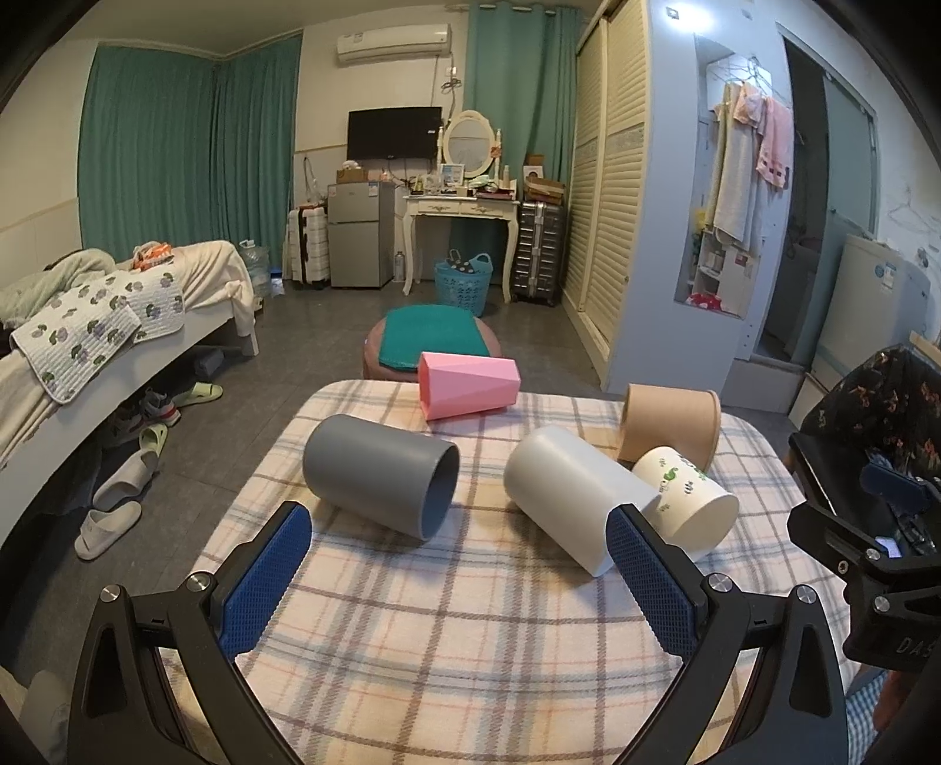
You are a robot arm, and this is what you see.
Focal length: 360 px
Input: If each were laid down on its own shelf, which would need the longer shelf, the dark TV or the grey cup at 393,476?
(A) the dark TV
(B) the grey cup
Output: A
Input: If the brown paper cup at 677,418 were dragged vertically to the bottom of the photo, would the bottom-left quarter contain it?
(A) yes
(B) no
Output: B
Input: If held right in front of the wrist camera, which would block more of the view, the dark TV or the grey cup at 393,476?
(A) the grey cup
(B) the dark TV
Output: B
Input: If you pan a magnifier downward starting at the photo's top edge, which of the brown paper cup at 677,418 or the dark TV does it pass over first?
(A) the dark TV
(B) the brown paper cup
Output: A
Input: If a robot asked for the leftmost of the dark TV and the brown paper cup at 677,418 picked the dark TV, did it make a mistake?
(A) yes
(B) no
Output: B
Input: Viewed upside down, would the dark TV look higher in the photo than the grey cup at 393,476?
(A) yes
(B) no
Output: B
